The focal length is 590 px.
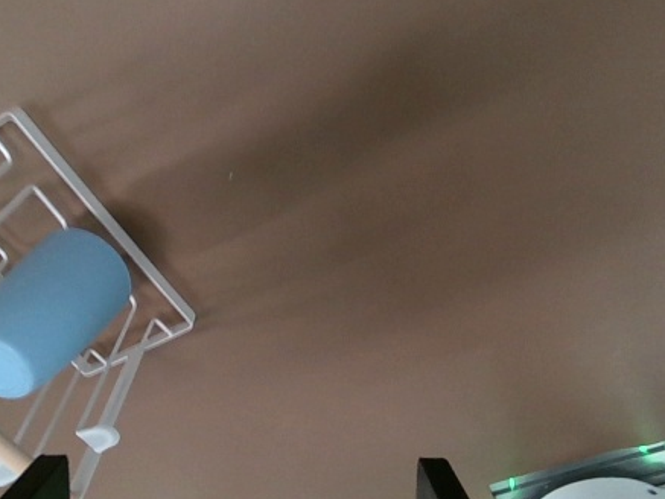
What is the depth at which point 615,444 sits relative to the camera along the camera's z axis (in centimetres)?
59.6

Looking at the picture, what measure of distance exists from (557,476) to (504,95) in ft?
1.377

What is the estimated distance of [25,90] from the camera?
398mm

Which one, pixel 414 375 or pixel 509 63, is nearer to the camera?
pixel 509 63

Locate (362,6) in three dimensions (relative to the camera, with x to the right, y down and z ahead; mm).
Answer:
(19, -152, 369)

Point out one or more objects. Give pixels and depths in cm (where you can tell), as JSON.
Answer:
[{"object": "white wire rack", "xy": [22, 125]}, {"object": "light-blue cup", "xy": [43, 315], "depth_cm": 36.1}]

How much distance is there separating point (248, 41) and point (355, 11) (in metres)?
0.071

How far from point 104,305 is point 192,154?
12.6 centimetres

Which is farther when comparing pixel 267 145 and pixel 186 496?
pixel 186 496

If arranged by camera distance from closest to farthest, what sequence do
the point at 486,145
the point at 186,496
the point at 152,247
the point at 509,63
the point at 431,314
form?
the point at 509,63
the point at 486,145
the point at 152,247
the point at 431,314
the point at 186,496

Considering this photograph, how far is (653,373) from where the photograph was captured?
54.2cm

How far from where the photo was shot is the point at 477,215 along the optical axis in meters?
0.453

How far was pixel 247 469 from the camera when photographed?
0.632 m

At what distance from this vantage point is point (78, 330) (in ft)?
1.252

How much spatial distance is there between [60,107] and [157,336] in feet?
0.721

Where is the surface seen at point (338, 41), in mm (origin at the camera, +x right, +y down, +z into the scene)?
(3, -134, 381)

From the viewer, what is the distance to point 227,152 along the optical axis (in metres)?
0.425

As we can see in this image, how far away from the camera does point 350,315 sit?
50.9 cm
